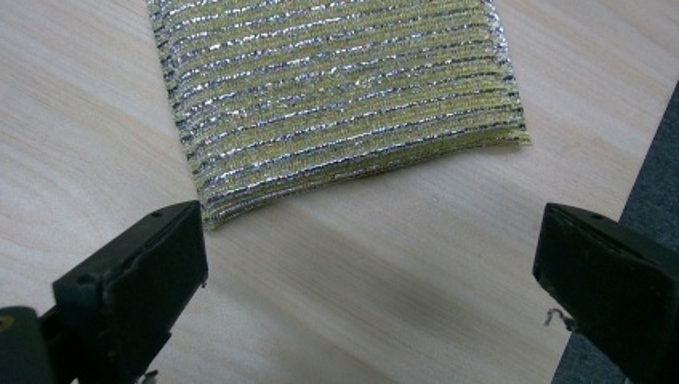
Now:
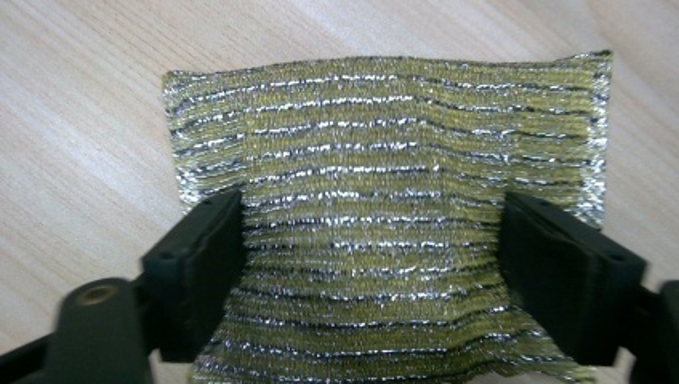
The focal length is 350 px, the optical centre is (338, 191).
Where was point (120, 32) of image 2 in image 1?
out of view
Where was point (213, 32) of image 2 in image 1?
out of view
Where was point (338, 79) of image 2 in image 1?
out of view
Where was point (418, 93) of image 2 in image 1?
out of view
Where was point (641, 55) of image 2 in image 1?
out of view
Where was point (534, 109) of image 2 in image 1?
out of view
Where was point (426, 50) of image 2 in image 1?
out of view
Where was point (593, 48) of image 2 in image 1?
out of view
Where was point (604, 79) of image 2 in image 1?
out of view
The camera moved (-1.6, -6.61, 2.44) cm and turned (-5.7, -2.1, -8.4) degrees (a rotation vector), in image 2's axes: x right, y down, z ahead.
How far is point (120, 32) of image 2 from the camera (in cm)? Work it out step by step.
In image 1: out of view, so can't triangulate
Estimated depth ~ 11.1 cm
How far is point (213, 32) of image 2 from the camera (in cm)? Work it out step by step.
In image 1: out of view, so can't triangulate
Estimated depth ~ 11.1 cm
